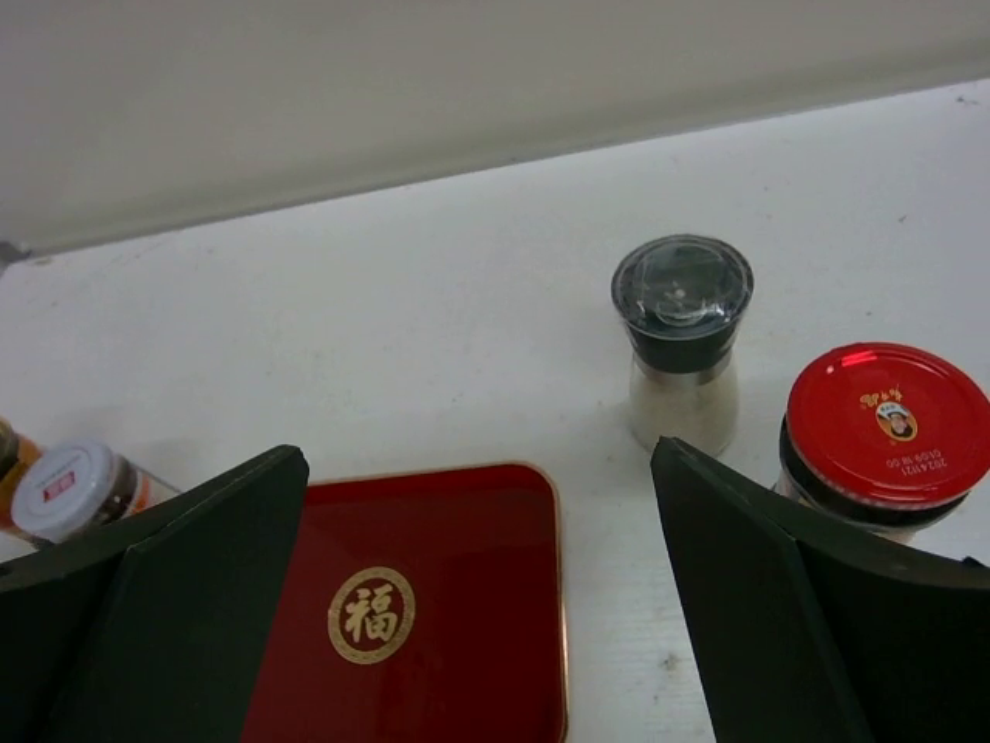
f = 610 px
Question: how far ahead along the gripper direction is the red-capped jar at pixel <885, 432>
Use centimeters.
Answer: 3.8 centimeters

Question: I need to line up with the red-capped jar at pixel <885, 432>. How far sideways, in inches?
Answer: Right by 5.5 inches

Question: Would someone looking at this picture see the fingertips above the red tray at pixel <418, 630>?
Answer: Yes

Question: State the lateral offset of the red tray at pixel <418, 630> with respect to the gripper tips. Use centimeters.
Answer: Left by 4.0 centimeters

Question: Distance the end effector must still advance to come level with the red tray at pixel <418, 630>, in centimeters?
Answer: 3.2 centimeters

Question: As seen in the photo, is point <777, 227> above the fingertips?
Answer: Yes

